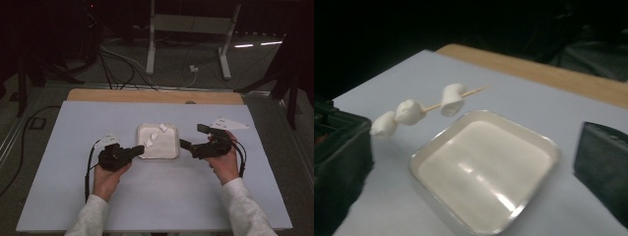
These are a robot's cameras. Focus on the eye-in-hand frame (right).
Hey, which is nearer the camera, the tray @ (489, 172) or the skewer @ (411, 112)? Return JSON.
Answer:
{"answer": "skewer"}
Kindly provide the distance between the point at (612, 186) and the skewer @ (411, 112). Use centimeters. Return JSON.
Answer:
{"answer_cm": 14.1}
How much distance separates the camera from the point at (612, 186)? Use centimeters. Return JSON.
Answer:
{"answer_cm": 7.7}
How far is the point at (510, 183) from where the picture was taken? Use centimeters. Return JSON.
Answer:
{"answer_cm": 25.8}
Estimate how far from the lens the point at (416, 194) is. Use centimeters. Return JSON.
Answer:
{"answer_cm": 26.3}
Find the depth of the point at (616, 43). Use centimeters. Return JSON.
Answer:
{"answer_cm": 164.6}
